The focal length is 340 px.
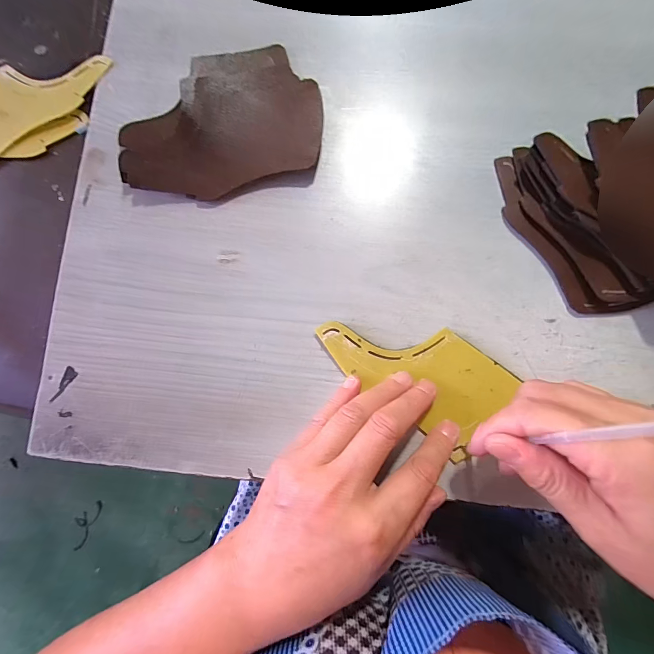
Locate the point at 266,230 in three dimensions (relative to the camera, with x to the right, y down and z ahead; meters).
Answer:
(-0.045, -0.072, 0.251)

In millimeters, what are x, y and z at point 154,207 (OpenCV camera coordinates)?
(-129, -89, 255)

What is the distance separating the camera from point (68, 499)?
3.362 ft

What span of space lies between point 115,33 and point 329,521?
1.308 feet

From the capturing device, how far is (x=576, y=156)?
23.1cm

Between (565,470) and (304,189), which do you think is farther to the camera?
(304,189)

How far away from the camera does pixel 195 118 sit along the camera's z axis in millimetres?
253

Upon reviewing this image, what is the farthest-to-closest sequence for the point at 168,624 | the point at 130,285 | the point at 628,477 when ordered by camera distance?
the point at 130,285 → the point at 168,624 → the point at 628,477

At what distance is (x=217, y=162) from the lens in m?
0.252

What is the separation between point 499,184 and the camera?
254 mm

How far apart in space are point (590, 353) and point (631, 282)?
0.054m

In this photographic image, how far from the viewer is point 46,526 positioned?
1.044m

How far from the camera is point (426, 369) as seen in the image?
23.0cm

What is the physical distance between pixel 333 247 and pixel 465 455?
169 mm

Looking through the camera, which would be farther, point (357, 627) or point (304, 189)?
point (304, 189)

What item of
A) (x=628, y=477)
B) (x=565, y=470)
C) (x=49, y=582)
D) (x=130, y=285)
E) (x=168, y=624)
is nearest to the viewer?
(x=628, y=477)

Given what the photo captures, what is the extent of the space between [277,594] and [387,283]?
0.196m

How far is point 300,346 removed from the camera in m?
0.239

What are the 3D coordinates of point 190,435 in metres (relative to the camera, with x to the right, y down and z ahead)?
(-0.093, 0.074, 0.231)

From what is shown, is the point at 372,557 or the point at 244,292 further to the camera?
the point at 244,292

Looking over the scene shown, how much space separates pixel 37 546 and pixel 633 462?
1503mm

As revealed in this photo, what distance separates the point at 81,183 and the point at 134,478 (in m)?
1.029

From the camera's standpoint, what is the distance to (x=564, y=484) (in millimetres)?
157
